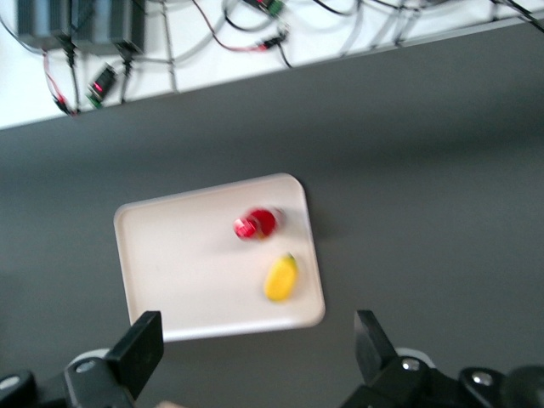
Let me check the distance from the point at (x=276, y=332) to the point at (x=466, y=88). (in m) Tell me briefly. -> About 0.530 m apart.
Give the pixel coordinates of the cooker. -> I can't find the cooker in this picture.
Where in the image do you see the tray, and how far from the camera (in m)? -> (x=188, y=264), 0.614 m
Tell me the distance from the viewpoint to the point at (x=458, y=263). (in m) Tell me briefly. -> The depth is 0.540 m.
